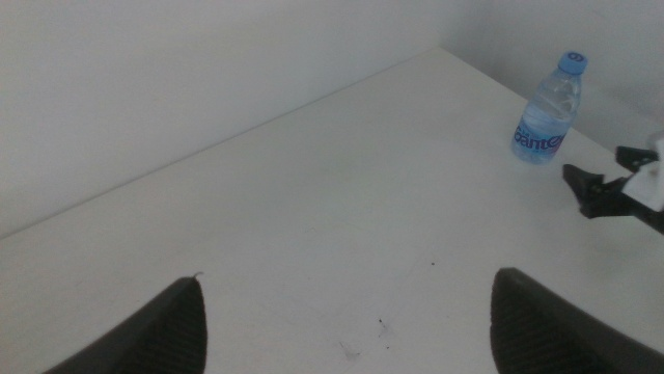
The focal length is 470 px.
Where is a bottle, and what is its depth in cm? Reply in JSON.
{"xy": [547, 108], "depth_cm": 61.8}
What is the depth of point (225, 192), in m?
0.662
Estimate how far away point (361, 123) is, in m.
0.770
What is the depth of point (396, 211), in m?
0.638
